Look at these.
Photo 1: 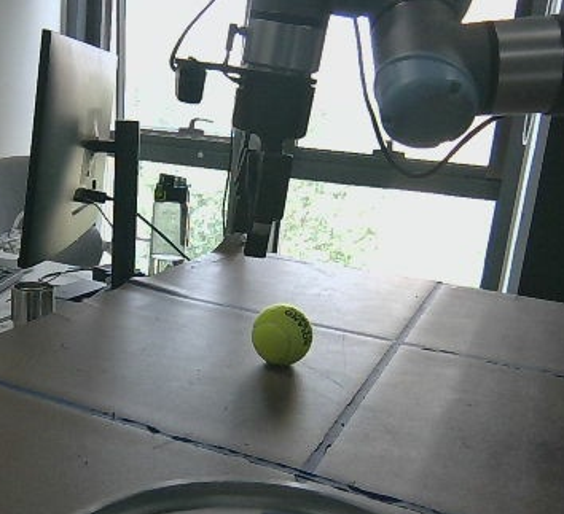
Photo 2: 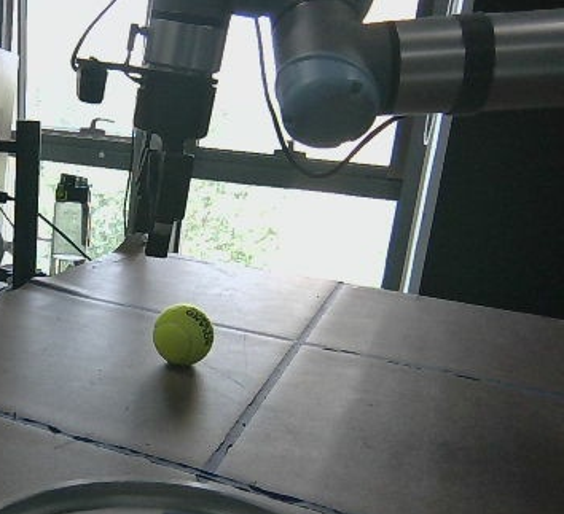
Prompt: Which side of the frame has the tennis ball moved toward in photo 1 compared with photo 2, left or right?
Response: Right

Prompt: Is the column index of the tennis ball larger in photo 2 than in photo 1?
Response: No

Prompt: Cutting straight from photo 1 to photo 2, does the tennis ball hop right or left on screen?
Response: Left

